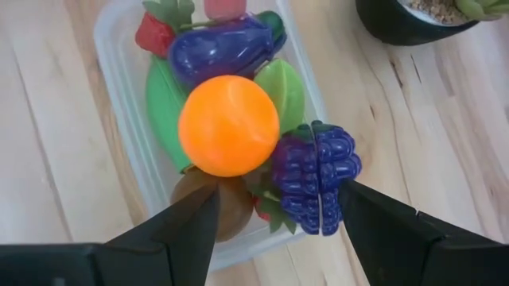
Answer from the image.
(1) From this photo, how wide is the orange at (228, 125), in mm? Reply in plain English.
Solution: About 51mm across.
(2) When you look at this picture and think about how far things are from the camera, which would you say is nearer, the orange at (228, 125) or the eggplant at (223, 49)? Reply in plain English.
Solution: That's the orange.
